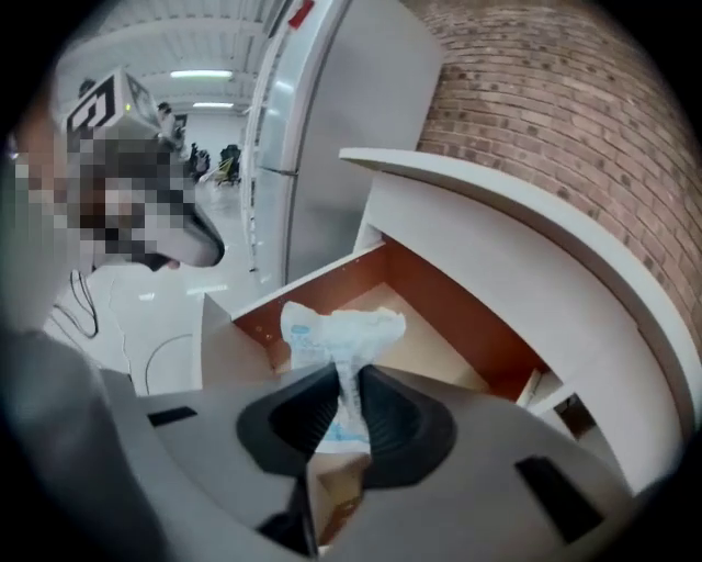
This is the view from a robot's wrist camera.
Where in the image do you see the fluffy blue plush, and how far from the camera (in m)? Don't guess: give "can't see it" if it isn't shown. can't see it
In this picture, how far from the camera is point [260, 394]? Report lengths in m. 0.060 metres
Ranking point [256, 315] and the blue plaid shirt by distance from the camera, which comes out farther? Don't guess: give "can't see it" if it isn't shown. can't see it
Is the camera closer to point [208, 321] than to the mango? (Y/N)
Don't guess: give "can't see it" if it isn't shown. can't see it
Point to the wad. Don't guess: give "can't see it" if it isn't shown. [340, 336]
